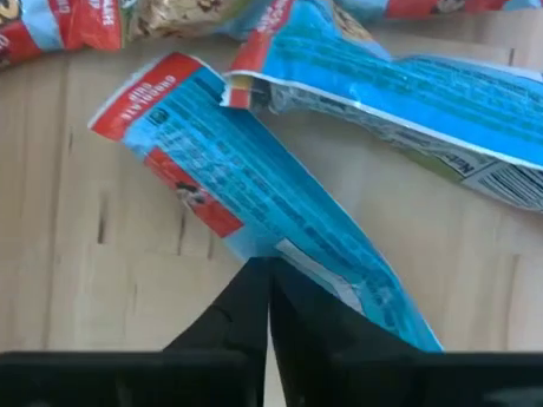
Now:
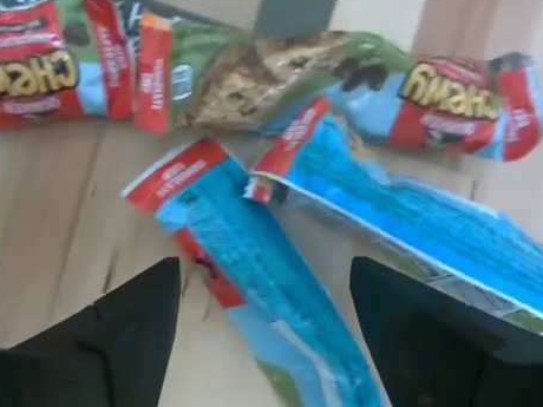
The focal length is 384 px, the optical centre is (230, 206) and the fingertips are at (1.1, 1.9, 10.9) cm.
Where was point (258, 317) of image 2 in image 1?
[259, 240]
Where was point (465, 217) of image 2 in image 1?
[495, 83]
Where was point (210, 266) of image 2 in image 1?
[194, 189]
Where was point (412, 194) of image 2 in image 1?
[421, 63]
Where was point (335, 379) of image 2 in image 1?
[359, 298]
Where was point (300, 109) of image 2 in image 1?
out of view
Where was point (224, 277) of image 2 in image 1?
[212, 200]
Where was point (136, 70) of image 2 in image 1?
out of view
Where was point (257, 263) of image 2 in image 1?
[248, 178]
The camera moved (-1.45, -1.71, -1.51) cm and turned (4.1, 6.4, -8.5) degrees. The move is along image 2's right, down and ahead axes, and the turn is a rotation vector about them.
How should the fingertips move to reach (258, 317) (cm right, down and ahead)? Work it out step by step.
Match in image 1: (259, 240)
Lens distortion: small
Without the rotation = (259, 240) rotated by (-4.1, -6.4, 8.5) degrees = (209, 269)
Parallax in x = 209 - 258 = -49 px
Pixels from centre = 209 - 230 = -21 px
Depth = (focal length * move right - pixels from centre * move ahead) / parallax = (384 * (-1.45) - (-21) * (-1.51)) / (-49) = (-556.8 - 31.71) / (-49) = -588.51 / (-49) = 12.0 cm
Right of the camera = (x - centre x) * depth / focal length = (258 - 230) * 12.0 / 384 = 0.9 cm
Down from the camera = (y - centre y) * depth / focal length = (317 - 206) * 12.0 / 384 = 3.5 cm
Offset = (right, down, depth) - fingertips = (0.9, 3.5, 12.0) - (1.1, 1.9, 10.9) = (-0.2, 1.6, 1.1) cm
Would the fingertips close on that exact spot? no
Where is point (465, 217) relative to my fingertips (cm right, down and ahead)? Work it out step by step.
Match in image 1: (495, 83)
Lens distortion: small
Without the rotation = (495, 83) rotated by (-4.1, -6.4, 8.5) degrees = (444, 154)
Parallax in y = 154 - 217 = -63 px
Pixels from centre = 154 - 206 = -52 px
Depth = (focal length * move down - pixels from centre * move ahead) / parallax = (384 * (-1.71) - (-52) * (-1.51)) / (-63) = (-656.64 - 78.52) / (-63) = -735.16 / (-63) = 11.7 cm
Right of the camera = (x - centre x) * depth / focal length = (465 - 230) * 11.7 / 384 = 7.2 cm
Down from the camera = (y - centre y) * depth / focal length = (217 - 206) * 11.7 / 384 = 0.3 cm
Offset = (right, down, depth) - fingertips = (7.2, 0.3, 11.7) - (1.1, 1.9, 10.9) = (6.1, -1.6, 0.8) cm
Would the fingertips close on that exact spot? no
